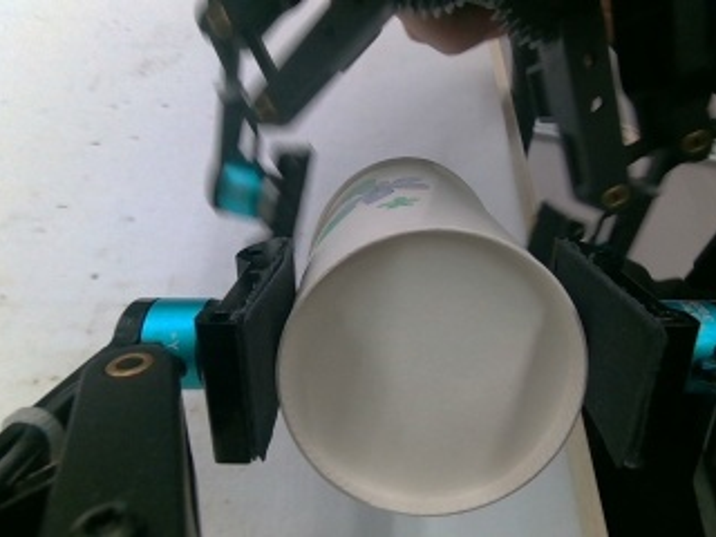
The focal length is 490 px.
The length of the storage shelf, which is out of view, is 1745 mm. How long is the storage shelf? The storage shelf is 1745 mm long.
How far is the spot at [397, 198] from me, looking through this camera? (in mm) approx. 97 mm
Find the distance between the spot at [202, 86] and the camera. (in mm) approx. 285 mm
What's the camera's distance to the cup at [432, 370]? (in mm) approx. 82 mm
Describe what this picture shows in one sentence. A black gripper with padded jaws holds a pale cup over a whitish surface, with another black and blue mechanism blurred behind it.
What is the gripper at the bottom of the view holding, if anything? It is holding a white paper cup between its two padded jaws.
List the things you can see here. Cup, gripper jaws, another black mechanism, part of a hand, whitish surface
